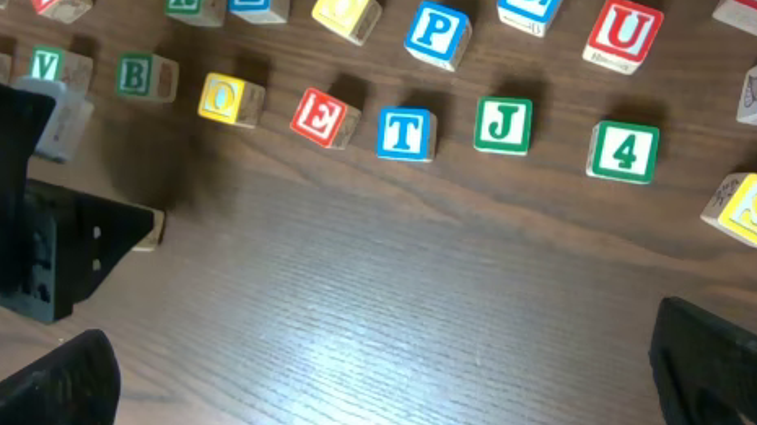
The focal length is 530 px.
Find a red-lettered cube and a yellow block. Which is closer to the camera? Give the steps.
Red-lettered cube: pixel (622, 36), depth ≈ 28.1 cm
Yellow block: pixel (225, 88), depth ≈ 35.0 cm
Comparison: 28.1 < 35.0
Closer: red-lettered cube
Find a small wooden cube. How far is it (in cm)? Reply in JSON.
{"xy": [756, 210], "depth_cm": 26.1}
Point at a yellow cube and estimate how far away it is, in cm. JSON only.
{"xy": [347, 10], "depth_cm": 32.8}
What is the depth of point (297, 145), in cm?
36.8
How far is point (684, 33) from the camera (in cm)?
30.0
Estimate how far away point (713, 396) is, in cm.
7.9
